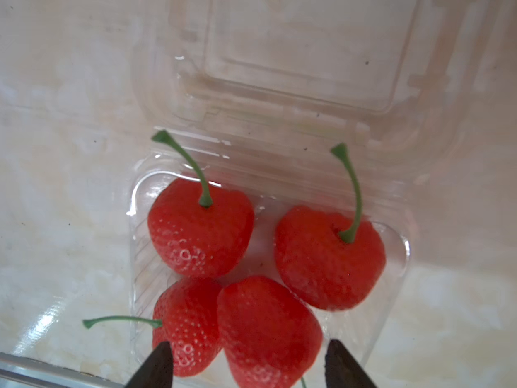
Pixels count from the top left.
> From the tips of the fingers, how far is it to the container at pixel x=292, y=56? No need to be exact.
10 centimetres
